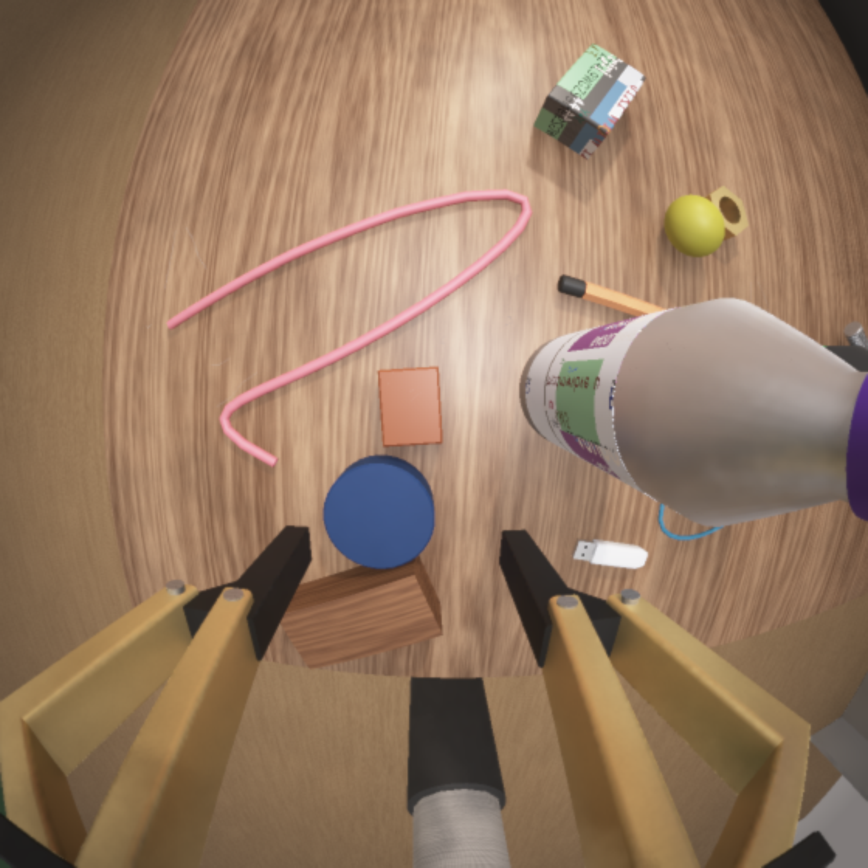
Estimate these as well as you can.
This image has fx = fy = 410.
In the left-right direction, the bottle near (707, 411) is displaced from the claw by 7 centimetres right.
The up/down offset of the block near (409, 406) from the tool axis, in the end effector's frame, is 3 centimetres up.
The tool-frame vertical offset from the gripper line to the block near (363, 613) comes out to 8 centimetres down.
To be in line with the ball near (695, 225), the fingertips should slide 16 centimetres right.
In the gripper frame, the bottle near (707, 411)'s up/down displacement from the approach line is 5 centimetres up.
